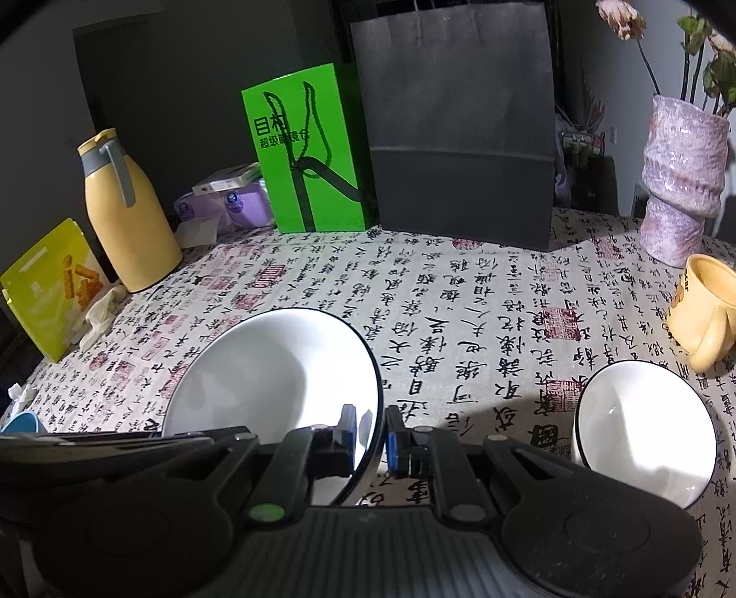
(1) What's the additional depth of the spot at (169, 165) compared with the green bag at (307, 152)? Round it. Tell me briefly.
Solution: By about 196 cm.
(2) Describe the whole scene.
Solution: A table is covered with a pale cloth printed with dark written characters and red seal-like marks, and a black gripper reaches in from the bottom. Two white bowls with dark rims sit near the gripper, with a yellow mug on the right. Further back are a yellow jug, a bright green bag, a large black bag and a mottled pinkish vase holding flowers.
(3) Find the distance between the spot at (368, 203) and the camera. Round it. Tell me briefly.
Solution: Roughly 52 cm from the viewpoint.
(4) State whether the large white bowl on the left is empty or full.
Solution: Empty
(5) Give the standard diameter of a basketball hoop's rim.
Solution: 18 inches (about 46 cm)
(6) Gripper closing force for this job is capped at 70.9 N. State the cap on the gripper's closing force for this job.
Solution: 70.9 N
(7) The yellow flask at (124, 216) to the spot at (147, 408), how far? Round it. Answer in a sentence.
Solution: The distance is about 37 cm.
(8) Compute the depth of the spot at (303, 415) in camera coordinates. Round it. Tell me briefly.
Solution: Looks like 18 cm.
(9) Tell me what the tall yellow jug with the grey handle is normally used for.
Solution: Keeping drinks hot or cold and pouring them
